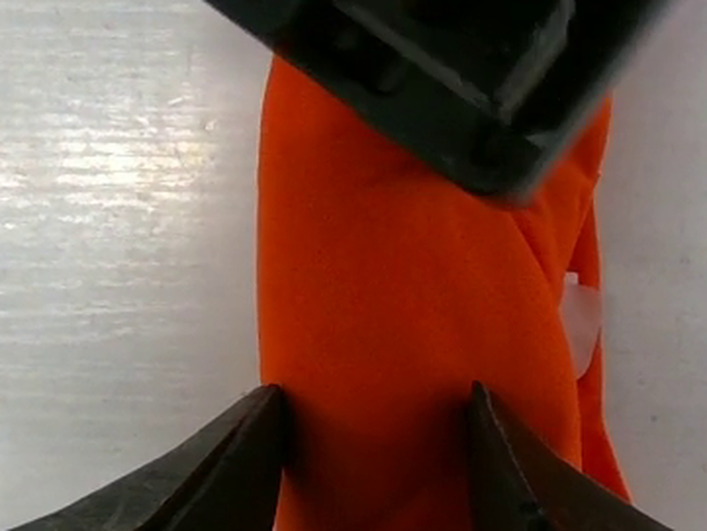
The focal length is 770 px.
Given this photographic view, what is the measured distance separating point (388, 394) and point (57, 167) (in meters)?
0.098

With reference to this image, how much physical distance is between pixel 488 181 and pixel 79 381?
139 millimetres

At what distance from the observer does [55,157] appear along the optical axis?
0.604 ft

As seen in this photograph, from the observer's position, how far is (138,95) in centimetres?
18.4

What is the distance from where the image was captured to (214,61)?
184mm

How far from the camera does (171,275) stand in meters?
0.185

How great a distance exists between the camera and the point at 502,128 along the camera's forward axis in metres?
0.069

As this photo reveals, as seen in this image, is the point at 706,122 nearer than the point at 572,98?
No

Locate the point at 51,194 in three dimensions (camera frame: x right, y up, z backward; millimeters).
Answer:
(-70, 16, -184)

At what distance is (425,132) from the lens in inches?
2.86

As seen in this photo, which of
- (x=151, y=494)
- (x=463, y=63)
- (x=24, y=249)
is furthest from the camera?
(x=24, y=249)

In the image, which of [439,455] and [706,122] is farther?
[706,122]

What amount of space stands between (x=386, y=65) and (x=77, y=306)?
134 millimetres

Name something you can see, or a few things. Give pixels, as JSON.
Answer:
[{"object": "small white label", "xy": [578, 326]}]

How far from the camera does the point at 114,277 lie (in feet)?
0.605

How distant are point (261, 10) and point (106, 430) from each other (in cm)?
14.3

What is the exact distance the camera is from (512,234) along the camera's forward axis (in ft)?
0.471

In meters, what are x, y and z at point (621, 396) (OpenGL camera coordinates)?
(0.067, -0.033, -0.186)
